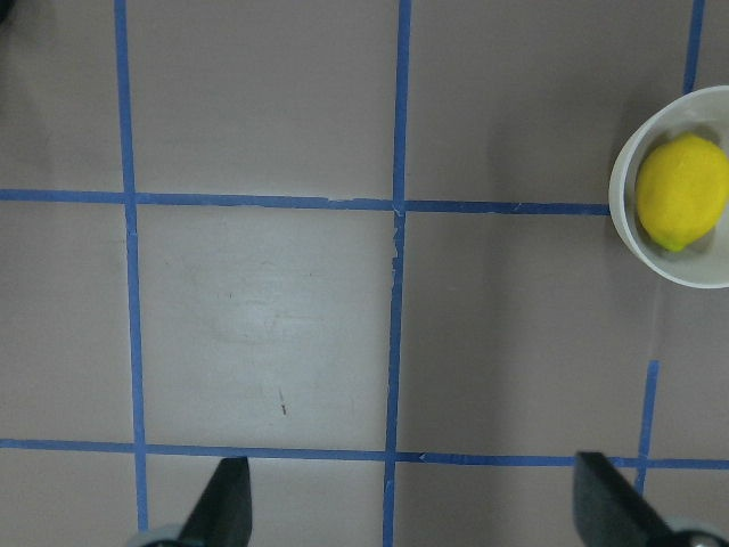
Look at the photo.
Compared with the fingertips, the bowl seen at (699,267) sits off to the side by 26.0 cm right.
In the eye-in-hand camera, the up/down gap between the gripper's aim and the bowl is 3.3 cm up.
The horizontal offset in the image from the tool tip to the lemon is 22.6 cm right.
Along where the gripper points, the separation between its tips and the bowl is 28.2 cm.
The approach depth from the fingertips to the lemon is about 25.7 cm.
